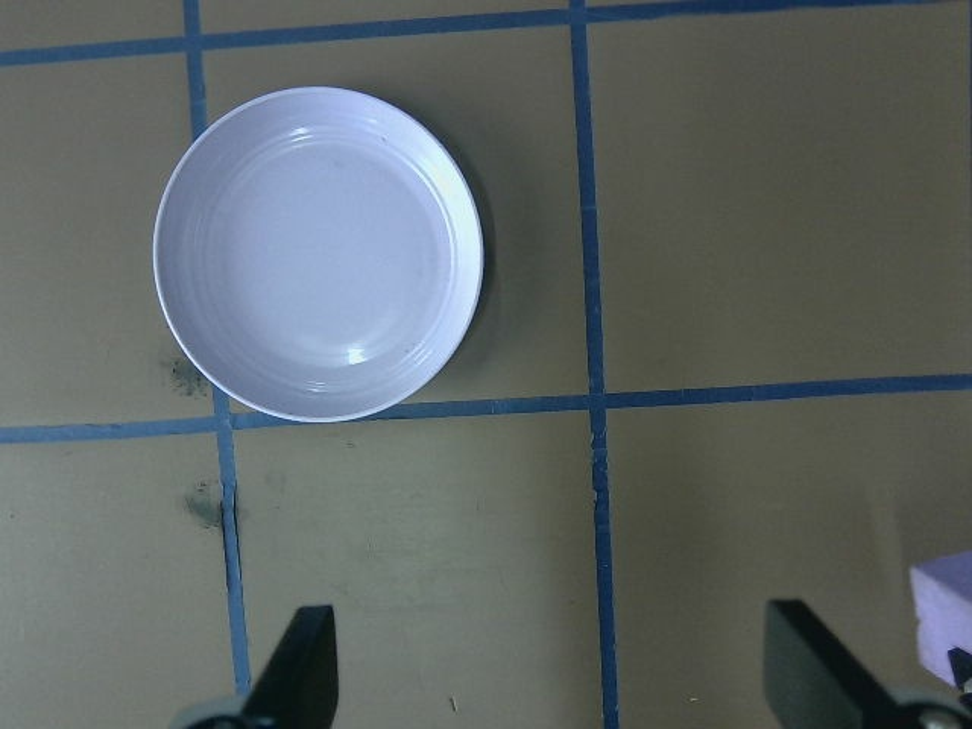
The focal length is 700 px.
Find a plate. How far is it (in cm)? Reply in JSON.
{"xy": [319, 243], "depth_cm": 44.1}
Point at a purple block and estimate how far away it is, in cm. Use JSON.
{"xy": [939, 580], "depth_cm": 43.5}
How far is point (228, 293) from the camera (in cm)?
44.1
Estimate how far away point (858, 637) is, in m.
0.45
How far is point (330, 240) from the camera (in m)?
0.44
